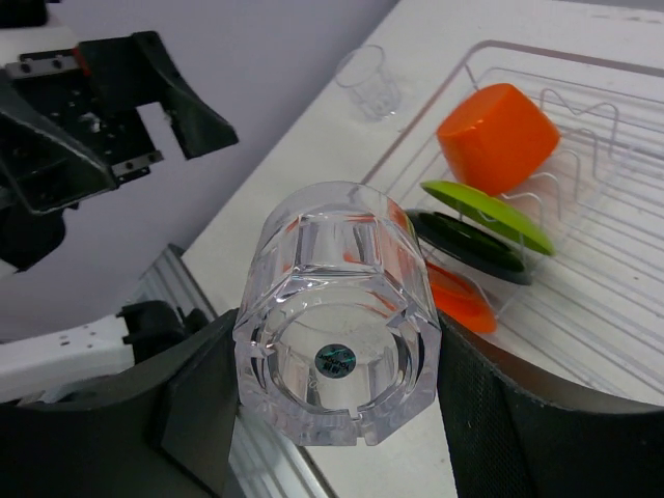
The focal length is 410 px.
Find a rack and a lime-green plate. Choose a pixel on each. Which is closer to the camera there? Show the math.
Rack: pixel (586, 322), depth ≈ 39.9 cm
Lime-green plate: pixel (485, 210), depth ≈ 35.3 cm
Compare the depths: 35.3 < 39.9
Closer to the camera: lime-green plate
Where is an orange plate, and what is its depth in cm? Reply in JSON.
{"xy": [458, 298], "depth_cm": 37.4}
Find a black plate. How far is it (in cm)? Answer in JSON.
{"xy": [454, 238], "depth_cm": 37.2}
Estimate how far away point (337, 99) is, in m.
0.74
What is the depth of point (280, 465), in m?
0.50
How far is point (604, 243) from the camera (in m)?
0.42
